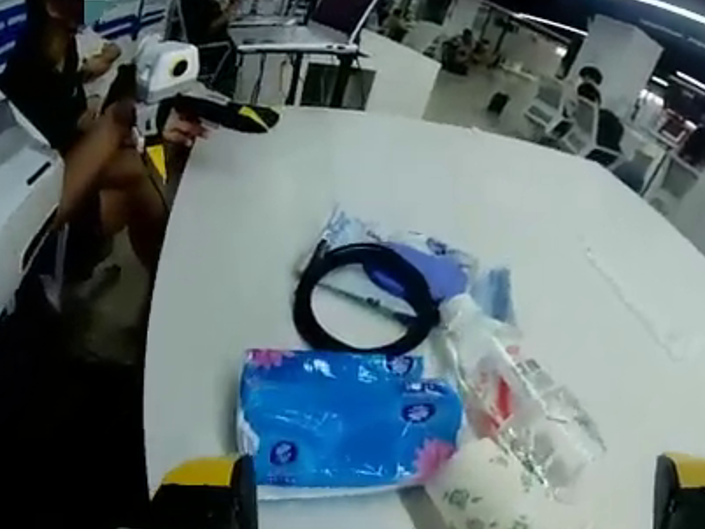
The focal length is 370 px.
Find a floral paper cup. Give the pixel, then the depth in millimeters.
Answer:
[505,514], 148 millimeters

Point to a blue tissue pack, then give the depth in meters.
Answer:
[349, 421], 0.204 meters

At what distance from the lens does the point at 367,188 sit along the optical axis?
1.699ft

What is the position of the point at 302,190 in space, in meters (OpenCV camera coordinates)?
(-0.068, -0.097, 0.485)

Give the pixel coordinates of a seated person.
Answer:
(72,62)

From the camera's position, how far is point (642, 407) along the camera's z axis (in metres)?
0.279

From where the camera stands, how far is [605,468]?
0.226 meters

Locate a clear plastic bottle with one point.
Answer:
[523, 394]

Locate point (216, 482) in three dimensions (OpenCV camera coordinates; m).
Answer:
(-0.041, 0.056, 0.084)

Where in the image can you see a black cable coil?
(365, 295)

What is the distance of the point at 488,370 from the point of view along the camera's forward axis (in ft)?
0.815

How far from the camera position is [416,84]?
2127 mm

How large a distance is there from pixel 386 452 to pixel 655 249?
2.476ft

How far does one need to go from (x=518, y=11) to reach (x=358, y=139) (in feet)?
17.941

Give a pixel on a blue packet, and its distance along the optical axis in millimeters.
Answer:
(423, 263), 381 millimeters

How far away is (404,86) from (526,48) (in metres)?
3.675

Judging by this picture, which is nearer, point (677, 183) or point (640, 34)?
point (677, 183)

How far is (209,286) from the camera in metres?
0.328

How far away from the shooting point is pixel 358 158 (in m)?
0.592

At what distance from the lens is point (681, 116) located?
94.86 inches

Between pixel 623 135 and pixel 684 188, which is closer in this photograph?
pixel 684 188

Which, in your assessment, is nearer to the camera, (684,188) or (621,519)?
(621,519)

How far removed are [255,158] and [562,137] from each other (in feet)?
10.858
